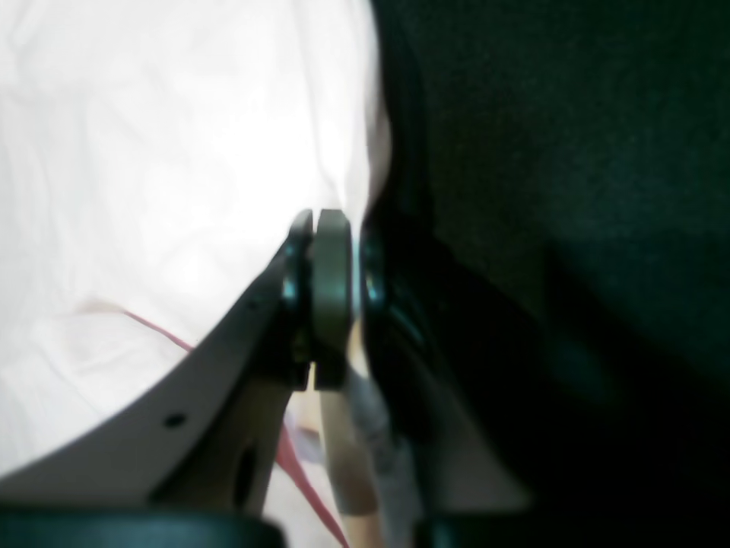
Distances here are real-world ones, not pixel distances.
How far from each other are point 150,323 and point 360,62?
0.442ft

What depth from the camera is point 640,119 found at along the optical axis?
94mm

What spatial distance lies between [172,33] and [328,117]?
0.078m

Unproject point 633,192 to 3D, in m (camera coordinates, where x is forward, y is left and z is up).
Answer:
(0.097, -0.060, 0.018)

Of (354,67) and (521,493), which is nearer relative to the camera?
(521,493)

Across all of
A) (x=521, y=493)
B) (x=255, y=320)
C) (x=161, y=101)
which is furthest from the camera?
(x=161, y=101)

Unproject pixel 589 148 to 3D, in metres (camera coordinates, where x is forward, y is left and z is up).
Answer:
(0.099, -0.052, 0.029)

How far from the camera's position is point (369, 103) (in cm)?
10.9

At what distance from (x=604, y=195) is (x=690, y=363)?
0.043m

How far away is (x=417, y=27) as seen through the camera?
109 mm

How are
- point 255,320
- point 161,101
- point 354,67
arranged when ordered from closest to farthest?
point 255,320 < point 354,67 < point 161,101

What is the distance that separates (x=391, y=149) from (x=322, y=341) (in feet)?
0.178

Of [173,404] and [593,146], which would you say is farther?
[593,146]

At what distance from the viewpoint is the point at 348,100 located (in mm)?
111

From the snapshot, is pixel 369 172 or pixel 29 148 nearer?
pixel 369 172

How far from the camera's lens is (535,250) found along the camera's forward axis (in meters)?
0.107

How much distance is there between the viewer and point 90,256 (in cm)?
18.9

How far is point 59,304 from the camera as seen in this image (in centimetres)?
20.5

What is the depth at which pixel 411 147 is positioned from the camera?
11.3 centimetres

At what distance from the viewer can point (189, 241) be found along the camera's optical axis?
160 mm

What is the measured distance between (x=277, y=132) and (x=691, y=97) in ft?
0.341

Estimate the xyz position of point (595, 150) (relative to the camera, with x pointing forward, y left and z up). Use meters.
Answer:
(0.098, -0.053, 0.028)
